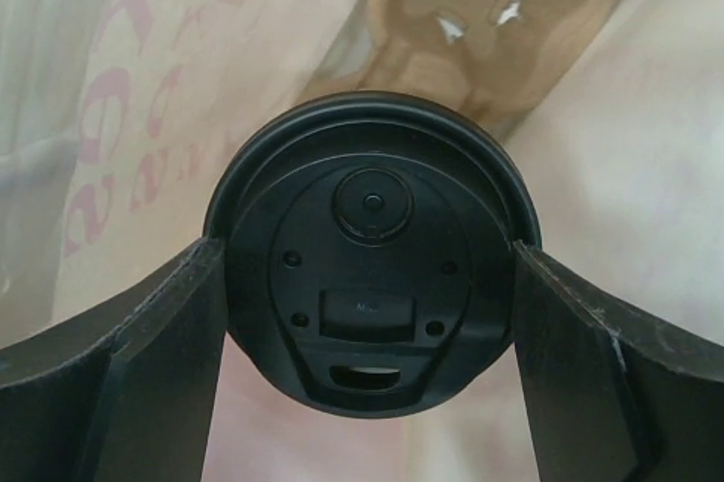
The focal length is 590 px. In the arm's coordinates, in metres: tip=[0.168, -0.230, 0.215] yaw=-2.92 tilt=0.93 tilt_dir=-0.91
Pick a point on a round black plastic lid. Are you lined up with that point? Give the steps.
Round black plastic lid: pixel (371, 214)
Spot straight below the gripper: (370, 253)
Gap right in the picture ≈ 0.003 m
Gap up in the picture ≈ 0.011 m
Picture right, in the arm's axes = (cos(yaw), sin(yaw)) = (cos(-2.92), sin(-2.92)) = (-0.976, -0.220)
Picture up, in the arm's axes = (-sin(yaw), cos(yaw)) = (0.220, -0.976)
Move = gap right × picture right + gap up × picture up = 0.003 × (-0.976, -0.220) + 0.011 × (0.220, -0.976) = (-0.001, -0.011) m
New position = tip + move = (0.168, -0.230) + (-0.001, -0.011) = (0.167, -0.241) m
Distance to move = √((-0.001)² + (-0.011)²) = 0.011 m
Lined up (within 0.02 m)? 0.011 < 0.02, so yes
